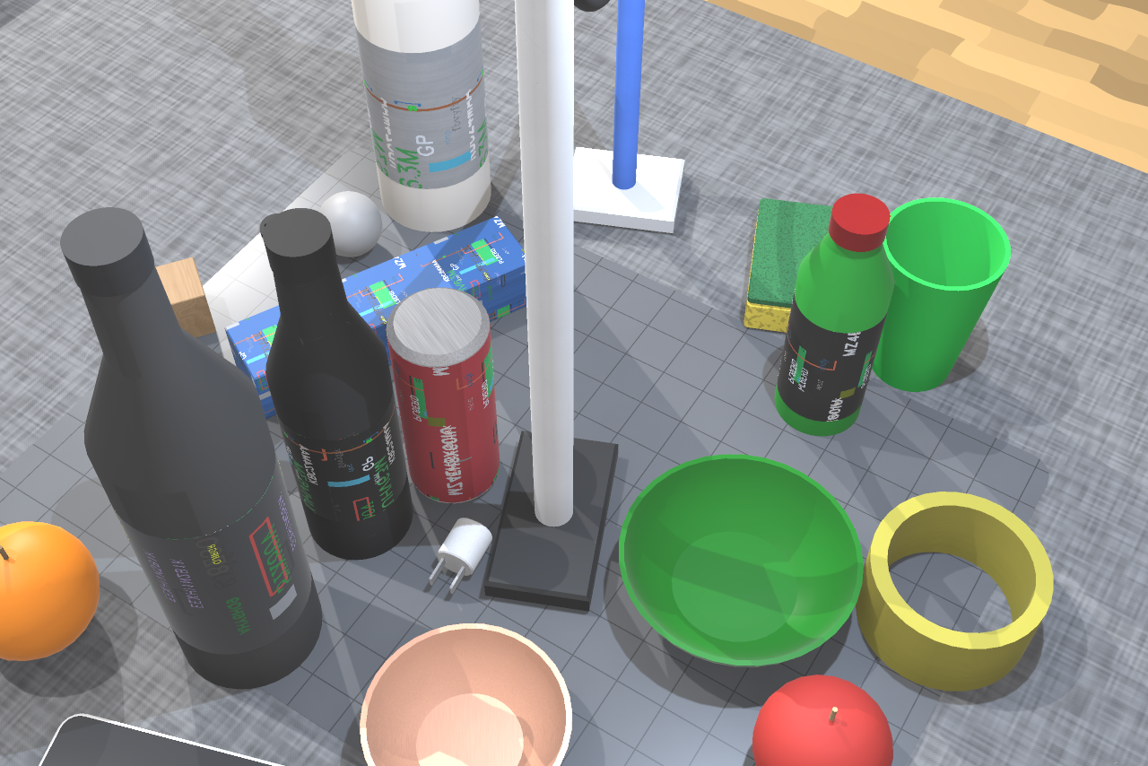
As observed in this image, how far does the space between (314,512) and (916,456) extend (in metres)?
0.351

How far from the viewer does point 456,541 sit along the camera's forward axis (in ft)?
2.471

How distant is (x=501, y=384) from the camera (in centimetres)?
84.5

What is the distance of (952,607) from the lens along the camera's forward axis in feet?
2.463

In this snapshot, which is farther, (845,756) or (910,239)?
(910,239)

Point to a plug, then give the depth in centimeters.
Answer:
(462, 550), 75.0 centimeters

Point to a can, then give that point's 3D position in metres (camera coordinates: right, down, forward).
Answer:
(446, 393), at (-0.066, 0.005, 0.706)

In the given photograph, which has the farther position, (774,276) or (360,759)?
(774,276)

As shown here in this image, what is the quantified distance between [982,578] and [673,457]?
0.613 feet

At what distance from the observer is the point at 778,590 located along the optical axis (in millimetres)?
753

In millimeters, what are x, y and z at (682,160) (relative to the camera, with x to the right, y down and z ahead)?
(75, -154, 947)

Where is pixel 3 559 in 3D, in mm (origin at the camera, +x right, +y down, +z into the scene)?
(-288, 89, 692)

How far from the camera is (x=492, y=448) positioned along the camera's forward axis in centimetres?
77.1

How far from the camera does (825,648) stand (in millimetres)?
735

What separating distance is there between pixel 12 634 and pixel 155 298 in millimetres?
257

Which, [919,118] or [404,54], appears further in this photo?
[919,118]

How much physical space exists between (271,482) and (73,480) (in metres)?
0.238

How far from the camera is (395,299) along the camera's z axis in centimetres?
83.5

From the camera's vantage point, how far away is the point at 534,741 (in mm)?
695
